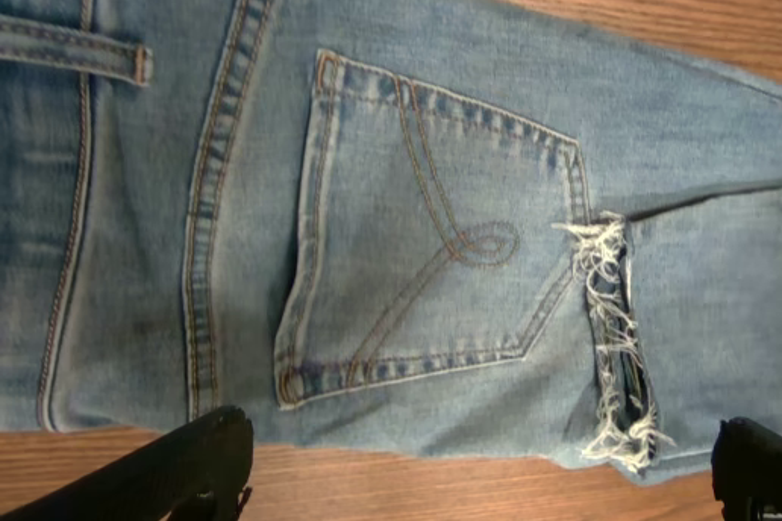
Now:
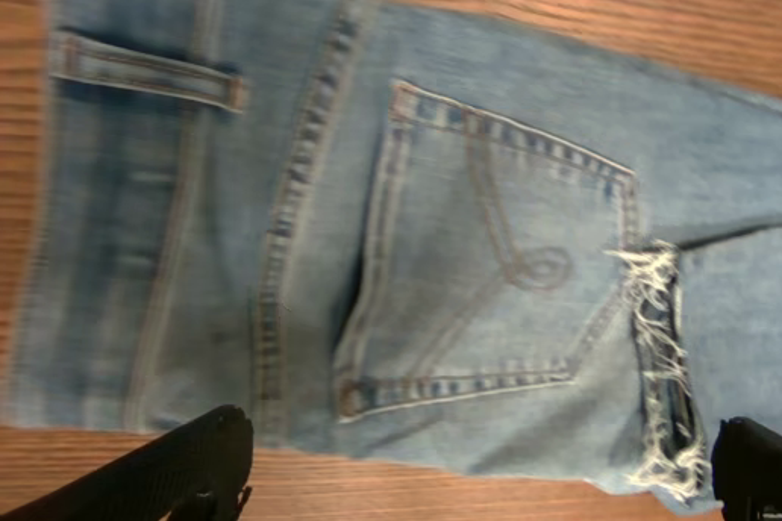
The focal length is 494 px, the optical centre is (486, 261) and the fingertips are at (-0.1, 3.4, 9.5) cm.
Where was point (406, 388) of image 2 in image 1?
[352, 372]
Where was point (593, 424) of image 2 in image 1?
[546, 400]
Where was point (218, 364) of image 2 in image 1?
[144, 355]
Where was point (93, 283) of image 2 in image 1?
out of view
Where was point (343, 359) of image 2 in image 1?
[283, 345]
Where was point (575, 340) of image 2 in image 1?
[526, 315]
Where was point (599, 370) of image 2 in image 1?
[551, 345]
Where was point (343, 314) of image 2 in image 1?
[280, 298]
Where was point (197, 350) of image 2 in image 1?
[119, 341]
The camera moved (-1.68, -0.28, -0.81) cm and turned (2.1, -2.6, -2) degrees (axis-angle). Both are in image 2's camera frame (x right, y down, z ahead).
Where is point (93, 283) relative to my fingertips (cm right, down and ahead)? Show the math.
Match in image 1: out of view, so can't triangulate
Depth by eye ~ 21.3 cm
Right of the camera ~ -17.2 cm
Down from the camera ~ 0.9 cm
Offset = (right, down, depth) - fingertips = (-17.2, 0.9, 21.3) - (-0.1, 3.4, 9.5) = (-17.1, -2.5, 11.8) cm
Between the fingers? no
